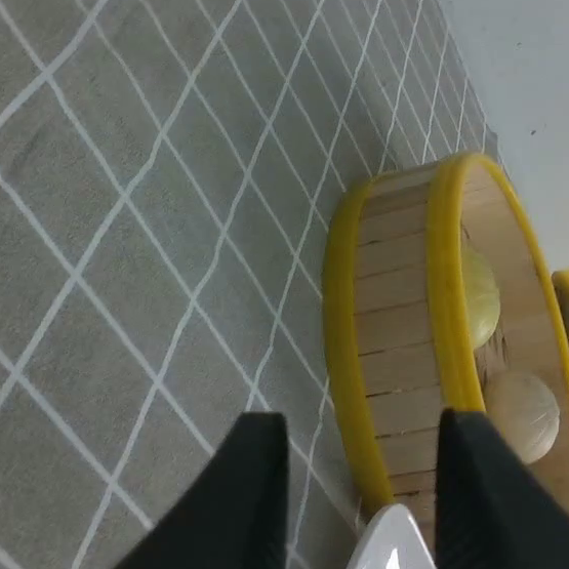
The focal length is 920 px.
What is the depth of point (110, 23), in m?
0.32
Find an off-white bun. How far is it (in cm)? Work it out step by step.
Position in the image: (523, 408)
Endpoints: (498, 374), (550, 447)
Apparent size = √((550 − 498)² + (447 − 374)²) = 90 px
Physical size ≈ 5.0 cm
Depth = focal length × physical size / apparent size = 920 × 5.0 / 90 = 51.1 cm
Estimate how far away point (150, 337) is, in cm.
29.4
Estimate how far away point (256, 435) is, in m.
0.11
